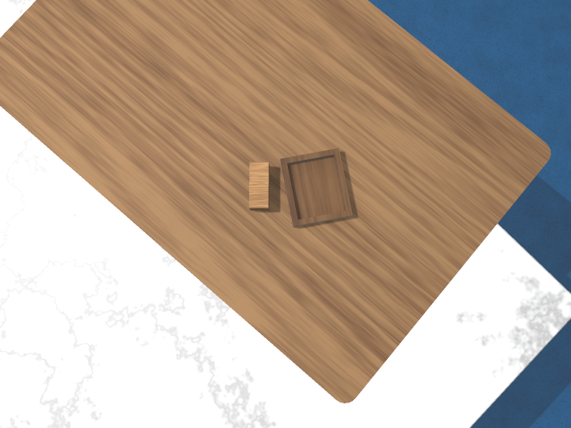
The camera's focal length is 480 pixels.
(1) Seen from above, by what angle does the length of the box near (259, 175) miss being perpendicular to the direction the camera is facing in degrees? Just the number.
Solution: 90
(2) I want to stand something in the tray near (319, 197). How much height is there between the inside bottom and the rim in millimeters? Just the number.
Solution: 8
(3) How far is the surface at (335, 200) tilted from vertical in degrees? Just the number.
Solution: 90
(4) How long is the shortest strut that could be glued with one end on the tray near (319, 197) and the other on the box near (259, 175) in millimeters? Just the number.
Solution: 14
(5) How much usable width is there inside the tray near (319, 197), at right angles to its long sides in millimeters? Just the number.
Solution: 56
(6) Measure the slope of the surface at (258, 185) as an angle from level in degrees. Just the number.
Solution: 0
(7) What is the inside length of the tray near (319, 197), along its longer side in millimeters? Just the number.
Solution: 67
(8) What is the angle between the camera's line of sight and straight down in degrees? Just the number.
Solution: 6
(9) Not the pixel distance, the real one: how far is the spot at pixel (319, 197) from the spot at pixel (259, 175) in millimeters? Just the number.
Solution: 74
